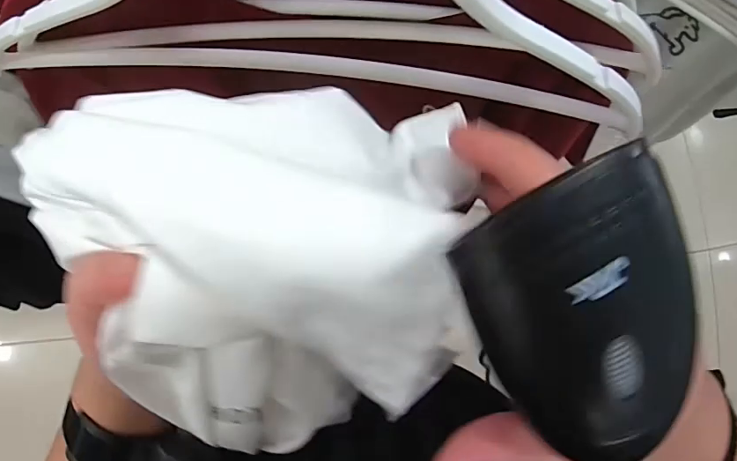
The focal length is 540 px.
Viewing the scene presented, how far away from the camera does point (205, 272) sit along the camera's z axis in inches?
7.20

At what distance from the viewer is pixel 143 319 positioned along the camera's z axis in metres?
0.20

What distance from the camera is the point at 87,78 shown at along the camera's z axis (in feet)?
1.06

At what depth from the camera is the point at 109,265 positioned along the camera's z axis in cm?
19.7

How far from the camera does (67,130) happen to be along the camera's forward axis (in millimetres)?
190
